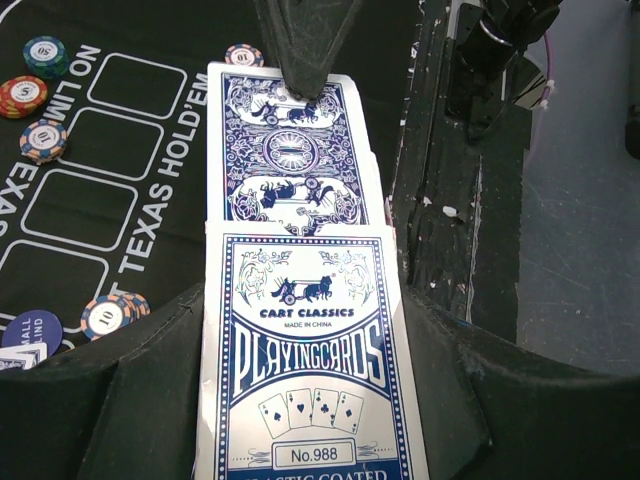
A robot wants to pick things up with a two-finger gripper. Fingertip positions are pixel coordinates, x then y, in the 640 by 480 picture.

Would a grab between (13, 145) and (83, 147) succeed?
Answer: Yes

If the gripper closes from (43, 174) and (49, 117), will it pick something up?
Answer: Yes

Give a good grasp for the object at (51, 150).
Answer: [[17, 163], [77, 128]]

